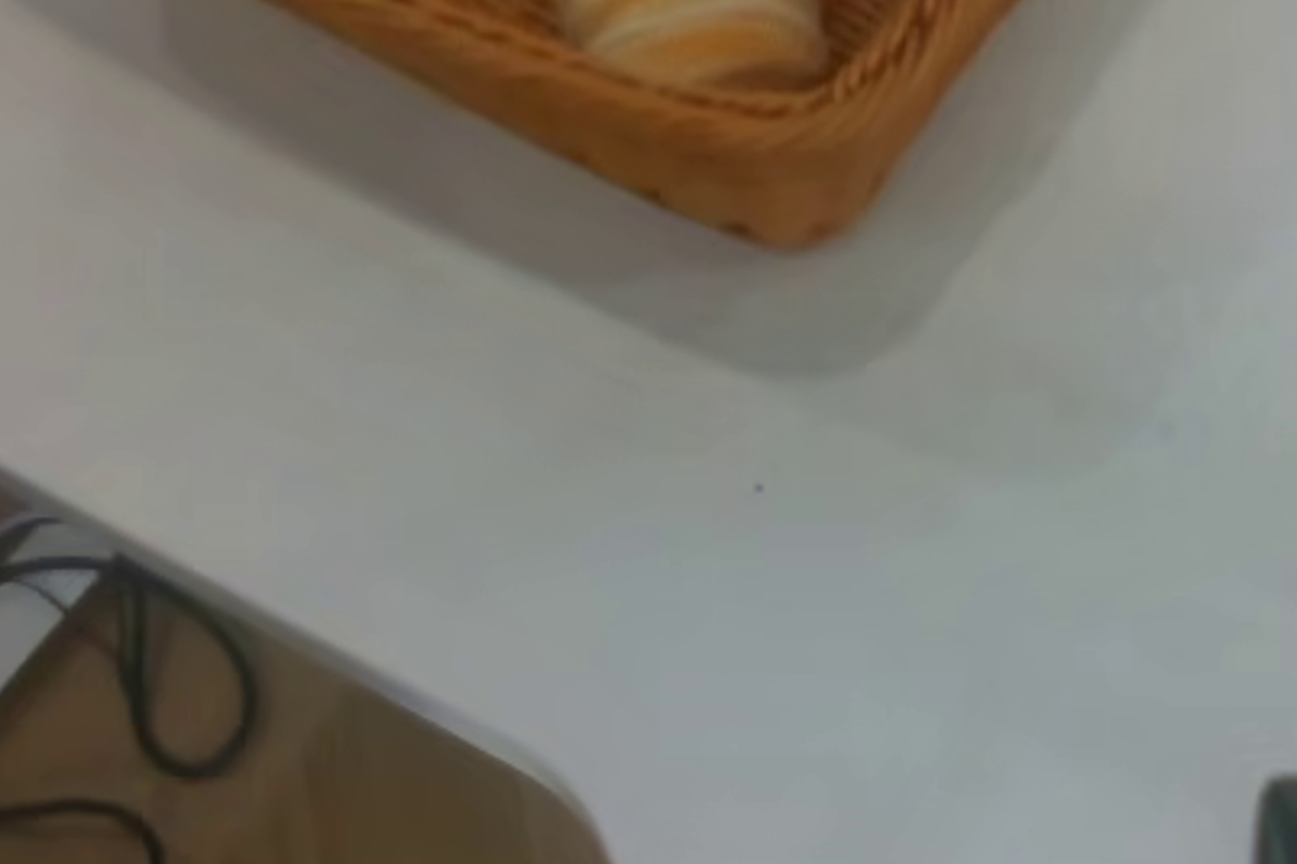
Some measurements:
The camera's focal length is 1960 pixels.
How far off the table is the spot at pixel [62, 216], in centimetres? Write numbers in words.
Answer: zero centimetres
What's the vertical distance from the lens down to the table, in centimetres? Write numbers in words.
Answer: forty-two centimetres
